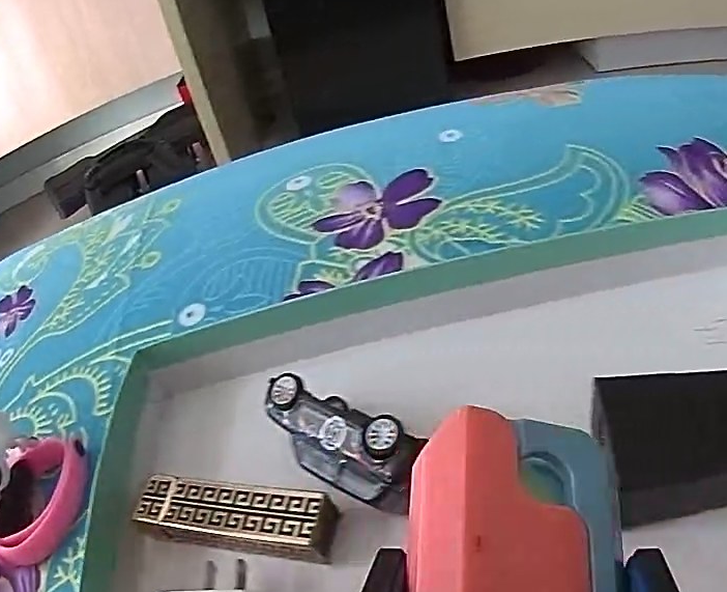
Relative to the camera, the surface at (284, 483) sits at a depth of 0.227 m.
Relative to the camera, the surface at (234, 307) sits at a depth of 0.308 m.
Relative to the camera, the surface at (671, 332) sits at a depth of 0.225 m.
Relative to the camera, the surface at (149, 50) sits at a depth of 1.306 m.
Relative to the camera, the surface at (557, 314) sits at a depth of 0.247 m.
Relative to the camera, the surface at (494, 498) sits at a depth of 0.104 m.
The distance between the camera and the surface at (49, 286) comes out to 0.376 m.
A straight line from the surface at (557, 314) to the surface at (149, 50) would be 1.331 m long.
